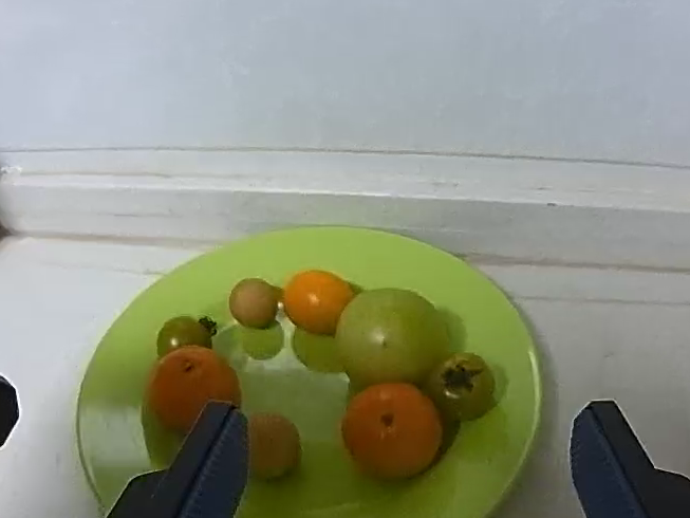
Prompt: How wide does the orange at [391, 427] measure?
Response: approximately 4 cm

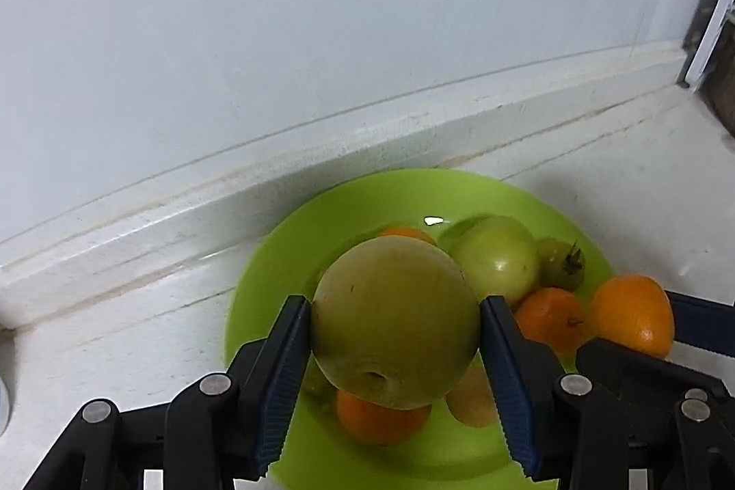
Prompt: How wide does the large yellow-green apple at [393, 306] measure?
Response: approximately 5 cm

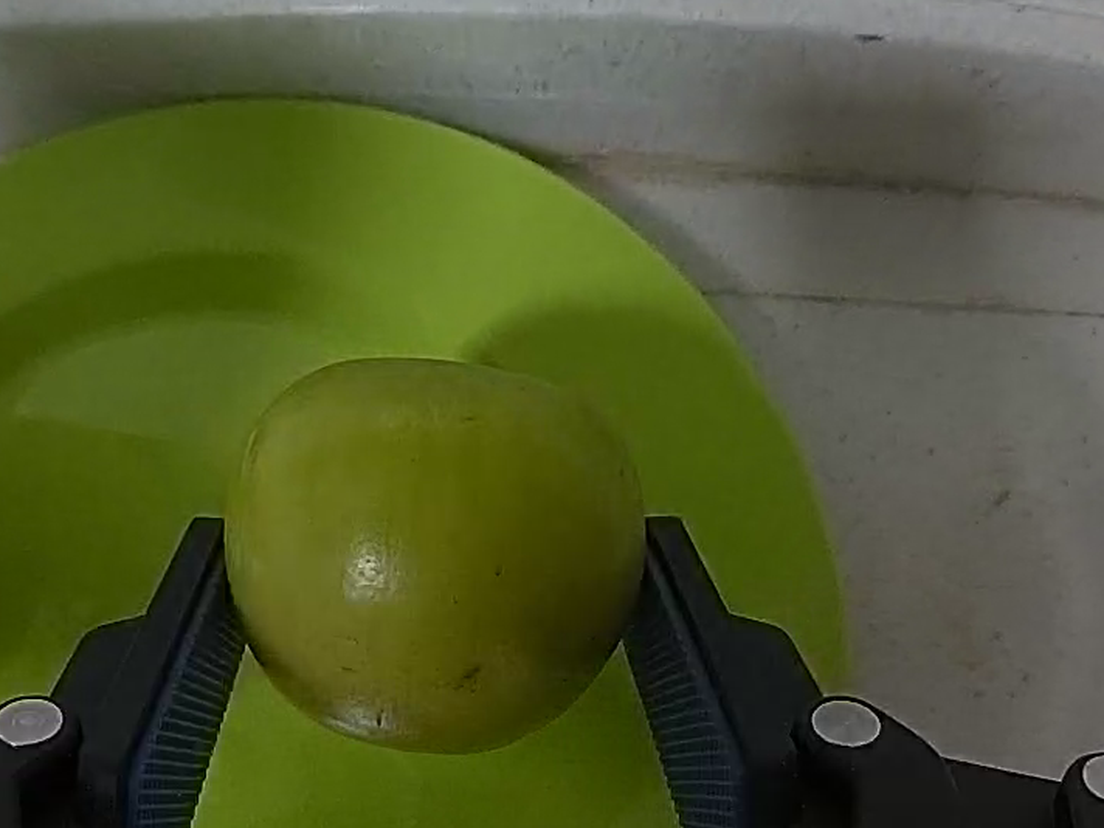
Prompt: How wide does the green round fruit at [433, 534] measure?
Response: approximately 5 cm

